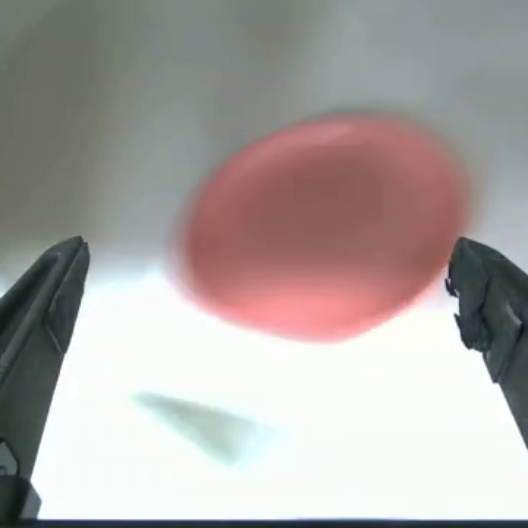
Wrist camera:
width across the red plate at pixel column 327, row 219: 6.5 in
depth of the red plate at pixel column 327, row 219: 10.9 in
